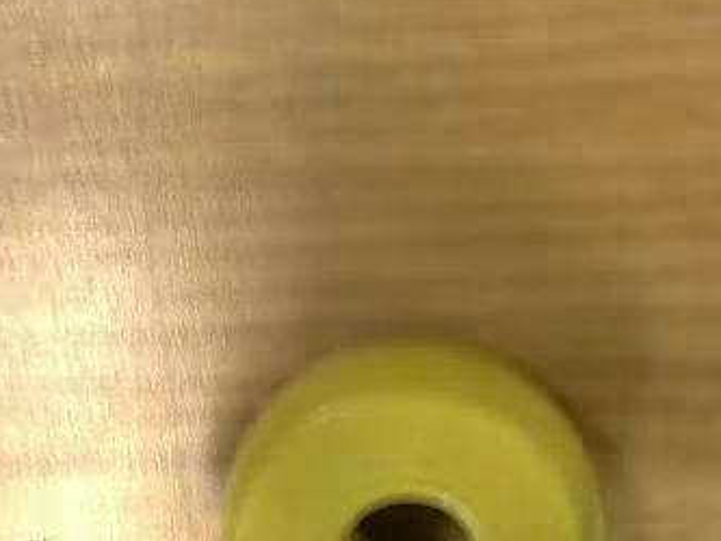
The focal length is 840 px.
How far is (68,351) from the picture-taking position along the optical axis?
0.410 feet

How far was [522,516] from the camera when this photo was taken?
98mm

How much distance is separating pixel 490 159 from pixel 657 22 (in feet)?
0.094

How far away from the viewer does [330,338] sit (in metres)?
0.120

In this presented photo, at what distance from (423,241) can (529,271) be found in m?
0.015

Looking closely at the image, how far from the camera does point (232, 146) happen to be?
4.65 inches

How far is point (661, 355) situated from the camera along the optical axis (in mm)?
113

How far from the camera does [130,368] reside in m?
0.124

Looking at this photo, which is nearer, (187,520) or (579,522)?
(579,522)

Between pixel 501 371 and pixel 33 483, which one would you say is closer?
pixel 501 371

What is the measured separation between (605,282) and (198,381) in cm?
5.9

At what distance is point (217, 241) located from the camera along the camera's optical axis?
0.120 metres

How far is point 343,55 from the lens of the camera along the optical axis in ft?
0.376

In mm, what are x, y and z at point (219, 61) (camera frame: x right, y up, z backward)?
(-19, 28, -117)

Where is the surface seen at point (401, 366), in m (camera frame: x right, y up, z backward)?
(0.005, -0.012, -0.103)

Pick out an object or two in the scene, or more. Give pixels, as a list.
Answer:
- yellow ring [412,533]

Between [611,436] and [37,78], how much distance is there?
0.094 metres
